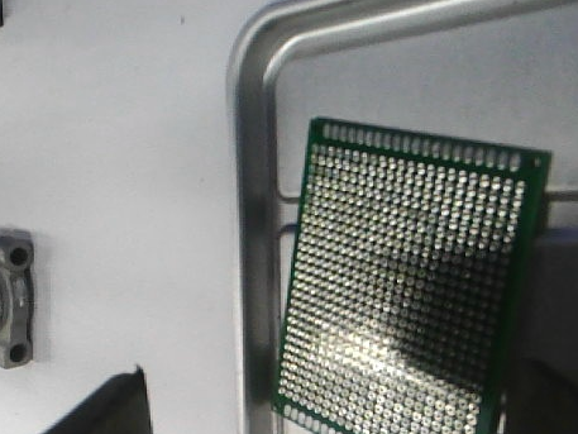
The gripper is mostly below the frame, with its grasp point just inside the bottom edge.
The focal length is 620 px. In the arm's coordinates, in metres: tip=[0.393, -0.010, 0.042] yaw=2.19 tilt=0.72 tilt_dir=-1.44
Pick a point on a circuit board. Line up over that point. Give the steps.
Circuit board: pixel (418, 223)
Going straight down, the gripper lands at: (420, 376)
Gap right in the image ~ 0.001 m
Gap up in the image ~ 0.035 m
Image right, in the arm's axes = (cos(yaw), sin(yaw)) = (cos(2.19), sin(2.19)) = (-0.580, 0.814)
Image up, in the arm's axes = (-sin(yaw), cos(yaw)) = (-0.814, -0.580)
Move = gap right * image right + gap up * image up = 0.001 * (-0.580, 0.814) + 0.035 * (-0.814, -0.580) = (-0.029, -0.019) m
Target = tip + move = (0.393, -0.010) + (-0.029, -0.019) = (0.364, -0.029) m
Distance to move = sqrt((-0.029)**2 + (-0.019)**2) = 0.035 m
Lined up before moving (within 0.02 m)? 0.035 >= 0.02, so no
